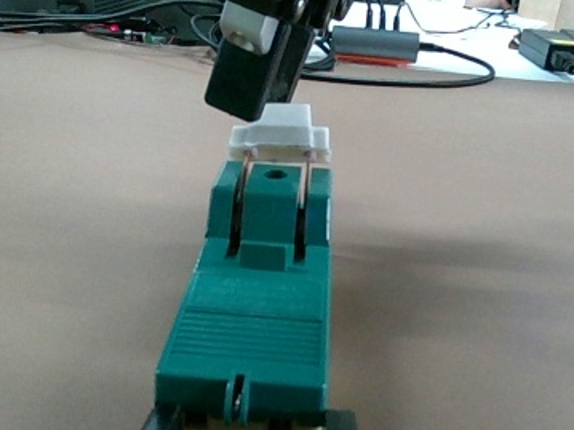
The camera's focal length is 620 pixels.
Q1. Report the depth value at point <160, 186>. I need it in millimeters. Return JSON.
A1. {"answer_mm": 330}

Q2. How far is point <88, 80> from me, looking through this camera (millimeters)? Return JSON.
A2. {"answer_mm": 517}

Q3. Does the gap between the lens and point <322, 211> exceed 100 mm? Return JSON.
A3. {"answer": true}

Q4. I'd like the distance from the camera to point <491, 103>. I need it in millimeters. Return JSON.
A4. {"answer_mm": 530}

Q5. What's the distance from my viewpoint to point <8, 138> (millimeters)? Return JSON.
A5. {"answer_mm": 383}

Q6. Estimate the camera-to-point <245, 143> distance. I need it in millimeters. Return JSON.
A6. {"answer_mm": 232}

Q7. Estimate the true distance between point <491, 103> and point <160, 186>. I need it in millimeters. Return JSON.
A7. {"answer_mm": 324}

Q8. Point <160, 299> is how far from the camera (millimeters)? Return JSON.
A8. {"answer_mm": 233}

